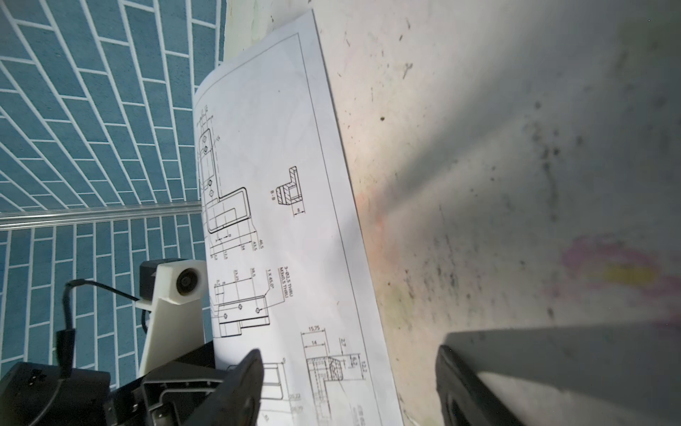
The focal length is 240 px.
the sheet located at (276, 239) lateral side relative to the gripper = Left.
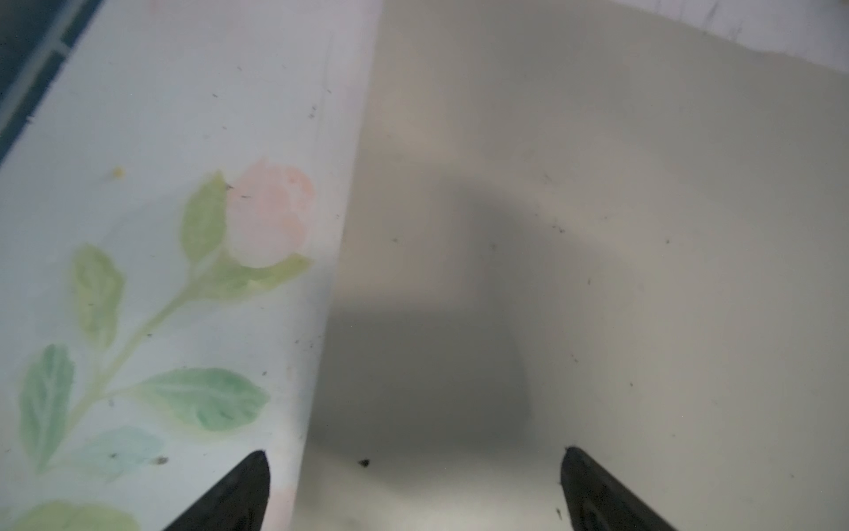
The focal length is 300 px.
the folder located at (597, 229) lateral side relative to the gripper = Right.
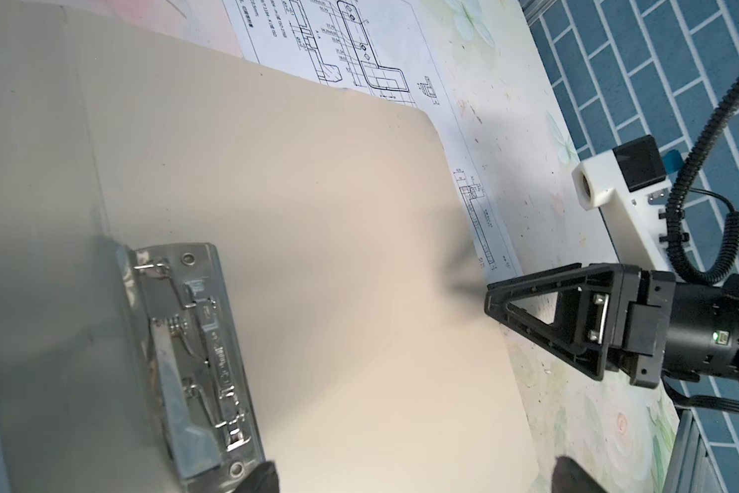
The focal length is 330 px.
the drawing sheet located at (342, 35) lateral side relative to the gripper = Left.
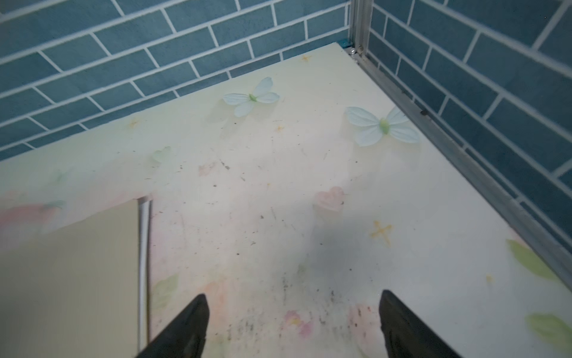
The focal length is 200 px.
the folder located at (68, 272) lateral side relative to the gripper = Left.
